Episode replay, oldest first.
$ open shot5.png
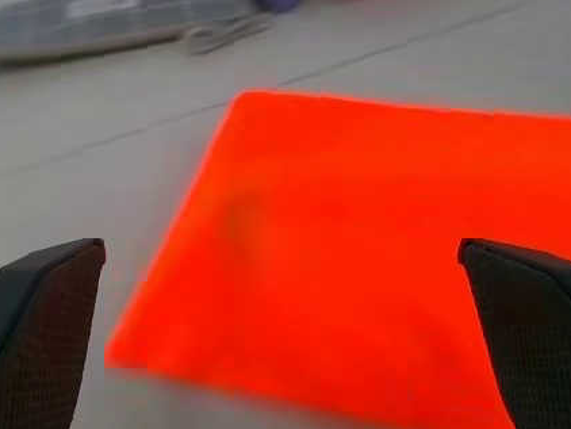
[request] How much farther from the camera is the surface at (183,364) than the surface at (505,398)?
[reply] 6.8 cm, approximately.
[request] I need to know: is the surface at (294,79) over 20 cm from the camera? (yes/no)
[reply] yes
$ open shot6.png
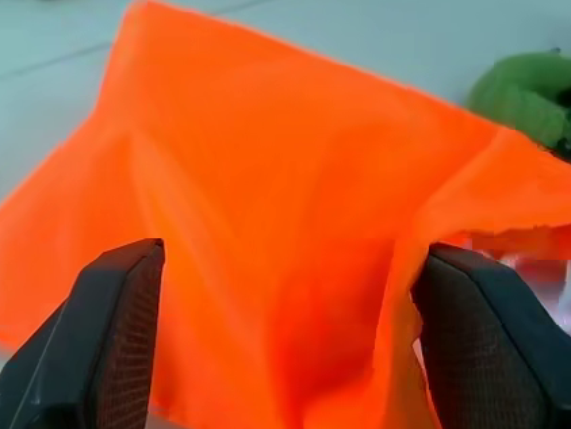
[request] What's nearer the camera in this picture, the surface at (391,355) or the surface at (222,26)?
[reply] It's the surface at (391,355).
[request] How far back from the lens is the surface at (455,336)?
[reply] Depth: 8.2 cm.
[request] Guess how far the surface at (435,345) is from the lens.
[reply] I'd say 8.8 cm.
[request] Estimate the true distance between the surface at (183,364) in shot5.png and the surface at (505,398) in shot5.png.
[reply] The distance is about 9.7 cm.
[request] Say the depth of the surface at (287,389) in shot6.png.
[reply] That's 10.0 cm.
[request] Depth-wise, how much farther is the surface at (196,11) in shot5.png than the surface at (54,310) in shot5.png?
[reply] Roughly 31.4 cm.
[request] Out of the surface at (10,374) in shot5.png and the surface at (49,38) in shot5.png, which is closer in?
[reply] The surface at (10,374) in shot5.png, by the look of it.
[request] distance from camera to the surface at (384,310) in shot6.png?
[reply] Somewhere near 8.8 cm.
